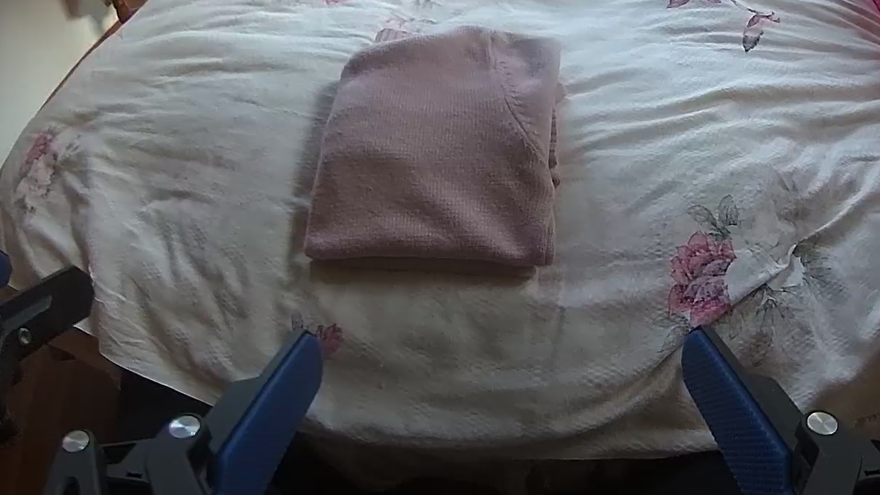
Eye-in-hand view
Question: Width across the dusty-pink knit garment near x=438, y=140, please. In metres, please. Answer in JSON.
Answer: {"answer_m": 0.207}

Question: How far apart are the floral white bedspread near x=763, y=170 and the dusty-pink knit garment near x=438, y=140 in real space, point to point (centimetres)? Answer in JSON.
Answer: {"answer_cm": 32.5}

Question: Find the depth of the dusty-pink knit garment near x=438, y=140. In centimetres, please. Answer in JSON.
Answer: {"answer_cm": 38.9}

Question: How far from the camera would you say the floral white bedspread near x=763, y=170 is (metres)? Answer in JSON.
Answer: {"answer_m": 0.407}

